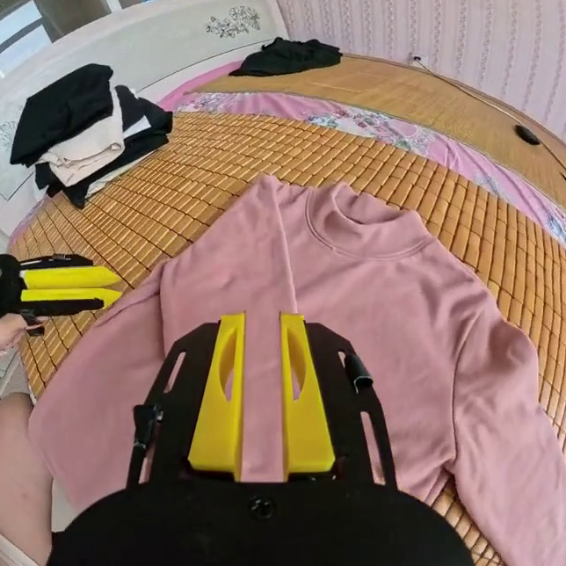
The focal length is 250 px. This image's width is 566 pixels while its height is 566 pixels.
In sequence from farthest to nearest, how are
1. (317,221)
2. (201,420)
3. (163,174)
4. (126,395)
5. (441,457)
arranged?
(163,174)
(317,221)
(126,395)
(441,457)
(201,420)

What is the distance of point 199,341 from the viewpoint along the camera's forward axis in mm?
94

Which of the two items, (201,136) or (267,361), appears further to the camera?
(201,136)

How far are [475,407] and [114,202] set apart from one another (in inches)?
29.45

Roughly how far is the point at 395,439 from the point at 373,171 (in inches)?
17.07

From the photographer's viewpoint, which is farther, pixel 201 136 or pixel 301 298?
pixel 201 136

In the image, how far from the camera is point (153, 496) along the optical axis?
3.7cm

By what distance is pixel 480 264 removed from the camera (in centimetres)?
30.9

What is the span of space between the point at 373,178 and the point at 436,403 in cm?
37.8

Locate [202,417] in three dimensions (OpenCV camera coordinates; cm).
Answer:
(-2.4, 3.9, 6.4)

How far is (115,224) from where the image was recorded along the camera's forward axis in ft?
1.459

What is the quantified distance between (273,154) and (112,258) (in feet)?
1.260

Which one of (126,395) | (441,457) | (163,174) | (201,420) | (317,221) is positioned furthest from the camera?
(163,174)

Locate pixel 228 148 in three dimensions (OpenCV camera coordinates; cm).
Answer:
(-12.0, -31.9, 52.9)

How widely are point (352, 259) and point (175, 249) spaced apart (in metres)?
0.273

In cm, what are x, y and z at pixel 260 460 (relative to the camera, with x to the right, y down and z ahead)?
(-2.0, 17.8, 20.7)

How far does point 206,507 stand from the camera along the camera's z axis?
0.120 feet

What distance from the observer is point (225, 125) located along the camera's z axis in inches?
24.22

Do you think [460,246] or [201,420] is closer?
[201,420]

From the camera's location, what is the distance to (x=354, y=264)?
0.320m

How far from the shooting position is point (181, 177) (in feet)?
1.612

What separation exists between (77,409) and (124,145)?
0.526m

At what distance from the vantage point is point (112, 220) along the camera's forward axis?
0.457 metres
